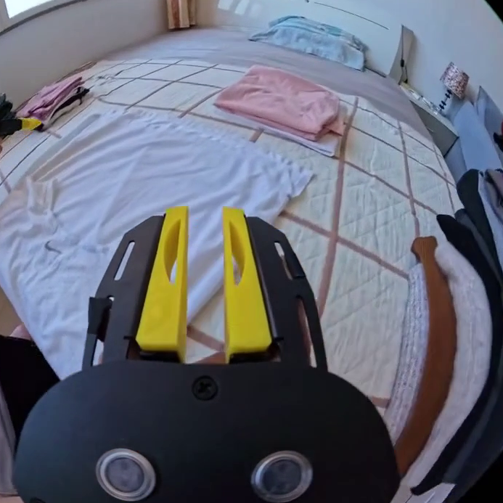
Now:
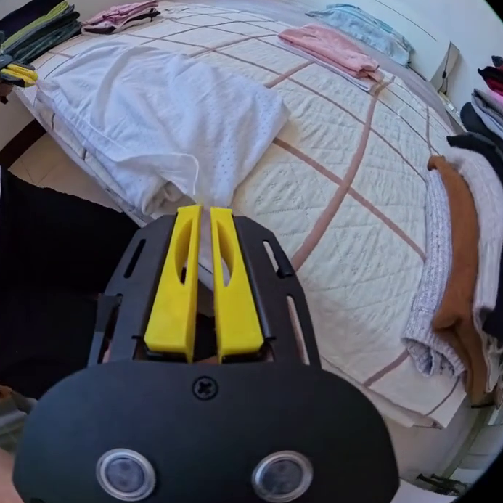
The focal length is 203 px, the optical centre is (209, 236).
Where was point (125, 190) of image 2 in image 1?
hidden
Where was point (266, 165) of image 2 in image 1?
hidden
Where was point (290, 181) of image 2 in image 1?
hidden
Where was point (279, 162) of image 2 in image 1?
hidden
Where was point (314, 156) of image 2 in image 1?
hidden
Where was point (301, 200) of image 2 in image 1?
hidden
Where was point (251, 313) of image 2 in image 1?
moved
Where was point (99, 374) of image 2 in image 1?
on the gripper
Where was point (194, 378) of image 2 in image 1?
on the gripper
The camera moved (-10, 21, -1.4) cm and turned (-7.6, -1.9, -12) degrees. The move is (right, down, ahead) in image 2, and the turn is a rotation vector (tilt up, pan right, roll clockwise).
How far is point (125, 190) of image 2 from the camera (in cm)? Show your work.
In image 1: hidden, so can't triangulate
Depth ≈ 24.8 cm
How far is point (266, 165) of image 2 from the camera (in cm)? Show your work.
In image 1: hidden, so can't triangulate
Depth ≈ 22.7 cm
